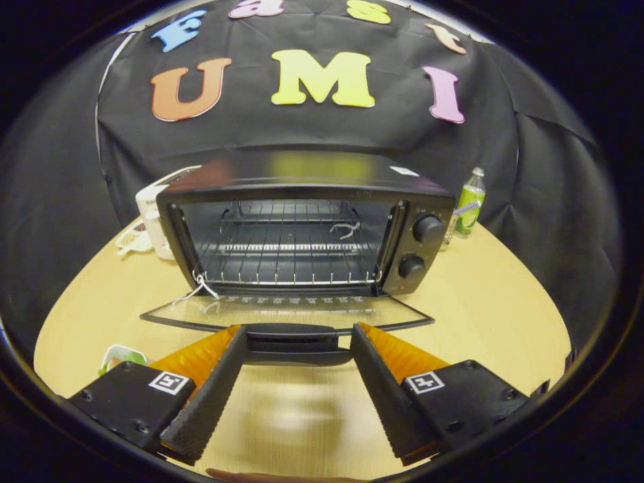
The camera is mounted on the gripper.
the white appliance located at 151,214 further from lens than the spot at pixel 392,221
yep
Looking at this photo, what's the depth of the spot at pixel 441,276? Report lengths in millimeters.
Approximately 327 millimeters.
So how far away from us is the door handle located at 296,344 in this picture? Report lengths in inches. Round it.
Around 5 inches.
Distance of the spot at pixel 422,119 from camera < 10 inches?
nope
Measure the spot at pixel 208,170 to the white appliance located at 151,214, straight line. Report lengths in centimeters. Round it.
15 centimeters or so.
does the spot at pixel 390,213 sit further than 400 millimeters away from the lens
nope
